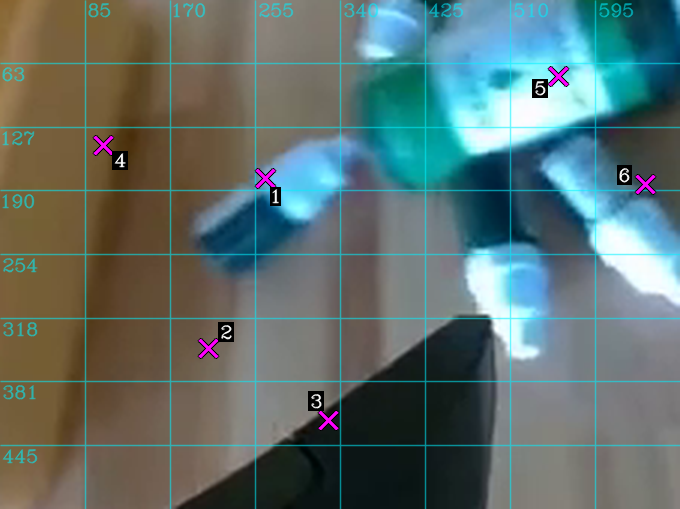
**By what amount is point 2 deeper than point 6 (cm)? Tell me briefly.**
Roughly 5.0 centimetres farther from the camera.

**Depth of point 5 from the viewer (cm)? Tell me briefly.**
That's 22.9 centimetres.

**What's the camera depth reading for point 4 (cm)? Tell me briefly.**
It's roughly 31.3 centimetres from the lens.

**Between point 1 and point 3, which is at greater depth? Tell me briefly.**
It would be point 1.

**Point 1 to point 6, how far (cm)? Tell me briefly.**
Around 10.5 centimetres.

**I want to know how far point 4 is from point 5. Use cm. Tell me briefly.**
The distance is about 14.7 centimetres.

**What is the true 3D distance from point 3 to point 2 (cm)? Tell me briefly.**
Looks like 21.0 centimetres.

